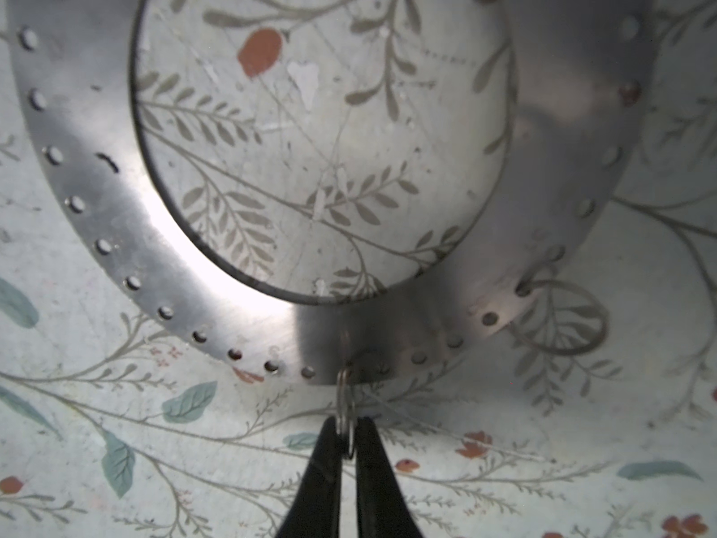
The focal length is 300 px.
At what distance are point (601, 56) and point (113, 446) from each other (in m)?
0.179

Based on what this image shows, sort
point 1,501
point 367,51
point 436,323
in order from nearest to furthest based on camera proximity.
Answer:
point 367,51
point 436,323
point 1,501

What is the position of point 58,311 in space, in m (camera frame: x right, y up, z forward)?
(-0.089, -0.012, 0.087)

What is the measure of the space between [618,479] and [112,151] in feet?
0.623

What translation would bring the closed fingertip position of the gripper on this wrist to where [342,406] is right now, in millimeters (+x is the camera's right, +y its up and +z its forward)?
(-1, 8, 0)

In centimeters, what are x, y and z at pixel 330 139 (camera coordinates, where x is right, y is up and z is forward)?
(-0.7, 3.0, 7.3)

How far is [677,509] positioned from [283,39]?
0.200 m

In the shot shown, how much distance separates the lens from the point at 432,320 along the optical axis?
0.297 ft

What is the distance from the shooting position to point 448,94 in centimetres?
7.0

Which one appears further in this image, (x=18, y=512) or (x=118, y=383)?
(x=18, y=512)

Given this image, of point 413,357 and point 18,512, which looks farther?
point 18,512

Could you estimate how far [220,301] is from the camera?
86mm

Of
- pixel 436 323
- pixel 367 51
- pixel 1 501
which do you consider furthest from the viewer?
pixel 1 501

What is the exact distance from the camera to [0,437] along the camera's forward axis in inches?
4.06

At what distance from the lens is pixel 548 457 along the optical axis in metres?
0.111

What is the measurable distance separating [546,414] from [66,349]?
0.510 ft

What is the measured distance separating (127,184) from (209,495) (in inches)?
4.25

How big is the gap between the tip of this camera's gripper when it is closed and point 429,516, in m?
0.058

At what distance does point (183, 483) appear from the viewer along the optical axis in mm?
112

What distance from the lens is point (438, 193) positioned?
0.078m

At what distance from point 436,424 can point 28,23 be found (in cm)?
14.7

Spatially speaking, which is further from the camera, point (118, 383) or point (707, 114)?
point (118, 383)

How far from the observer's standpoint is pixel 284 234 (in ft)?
0.265

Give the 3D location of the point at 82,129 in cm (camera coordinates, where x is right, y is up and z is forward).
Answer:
(-6.7, 3.2, 7.0)

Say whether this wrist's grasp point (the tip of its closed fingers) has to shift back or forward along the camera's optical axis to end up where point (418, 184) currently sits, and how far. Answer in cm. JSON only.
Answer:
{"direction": "back", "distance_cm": 1.9}

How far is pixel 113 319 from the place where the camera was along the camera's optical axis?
0.289ft

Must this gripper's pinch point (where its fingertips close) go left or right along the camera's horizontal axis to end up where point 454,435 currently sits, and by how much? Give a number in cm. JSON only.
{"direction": "right", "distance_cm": 3.7}
